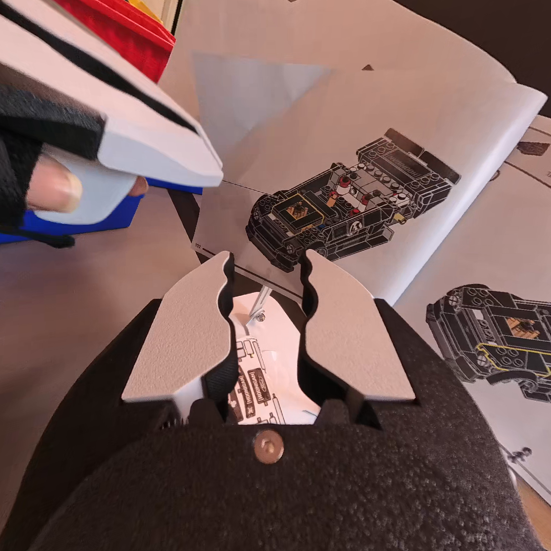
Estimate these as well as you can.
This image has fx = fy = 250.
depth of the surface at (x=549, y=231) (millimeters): 116
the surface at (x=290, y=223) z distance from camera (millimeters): 149
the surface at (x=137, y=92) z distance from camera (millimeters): 93
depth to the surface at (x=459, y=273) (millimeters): 130
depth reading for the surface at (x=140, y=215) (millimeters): 354
